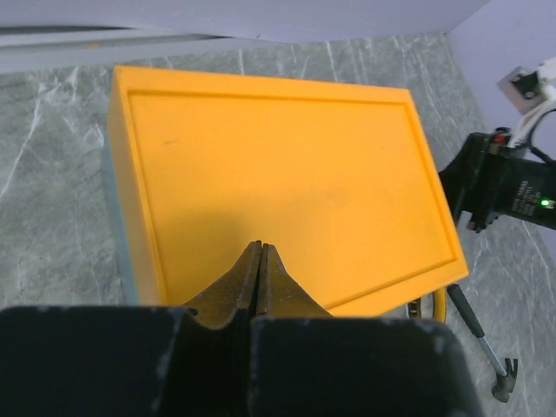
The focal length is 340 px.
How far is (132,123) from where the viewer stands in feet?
0.534

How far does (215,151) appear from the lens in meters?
0.185

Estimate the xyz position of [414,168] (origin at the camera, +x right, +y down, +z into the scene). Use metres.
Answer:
(0.109, -0.033, 0.268)

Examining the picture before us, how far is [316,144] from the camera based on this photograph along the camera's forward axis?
0.223m

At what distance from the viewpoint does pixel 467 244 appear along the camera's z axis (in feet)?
1.710

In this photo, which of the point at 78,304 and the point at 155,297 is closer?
the point at 155,297

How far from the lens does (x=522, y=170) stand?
1.010 ft

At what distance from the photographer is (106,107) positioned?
1.011 ft

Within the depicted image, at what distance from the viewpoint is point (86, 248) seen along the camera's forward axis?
0.272m

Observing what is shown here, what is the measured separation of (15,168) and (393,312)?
41.0 cm

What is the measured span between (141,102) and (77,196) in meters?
0.151

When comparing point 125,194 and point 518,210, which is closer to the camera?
point 125,194

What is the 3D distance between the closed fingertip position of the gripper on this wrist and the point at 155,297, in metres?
0.054

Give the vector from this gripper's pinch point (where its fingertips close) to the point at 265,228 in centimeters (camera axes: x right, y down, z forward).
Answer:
(0.0, -0.8, 3.9)

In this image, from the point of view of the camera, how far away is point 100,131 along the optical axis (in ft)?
0.984

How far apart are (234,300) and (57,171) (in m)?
0.261

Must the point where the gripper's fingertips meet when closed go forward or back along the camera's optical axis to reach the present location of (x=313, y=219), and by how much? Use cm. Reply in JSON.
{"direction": "forward", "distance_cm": 5.6}

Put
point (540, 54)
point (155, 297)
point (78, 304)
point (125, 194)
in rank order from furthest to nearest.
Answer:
1. point (540, 54)
2. point (78, 304)
3. point (125, 194)
4. point (155, 297)

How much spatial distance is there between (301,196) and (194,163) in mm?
66

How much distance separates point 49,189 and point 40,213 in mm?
20

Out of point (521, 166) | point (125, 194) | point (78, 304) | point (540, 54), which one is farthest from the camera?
point (540, 54)

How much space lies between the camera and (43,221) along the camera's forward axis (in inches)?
10.34

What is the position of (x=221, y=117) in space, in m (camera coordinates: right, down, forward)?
(-0.031, -0.053, 0.192)

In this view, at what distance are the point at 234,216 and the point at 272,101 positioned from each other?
0.267ft

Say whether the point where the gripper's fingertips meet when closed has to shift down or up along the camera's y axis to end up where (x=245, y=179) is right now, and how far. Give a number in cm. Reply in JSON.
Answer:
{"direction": "up", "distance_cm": 3.5}

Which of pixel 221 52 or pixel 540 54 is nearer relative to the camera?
pixel 221 52

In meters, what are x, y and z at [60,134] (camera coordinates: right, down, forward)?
(-0.182, -0.064, 0.283)
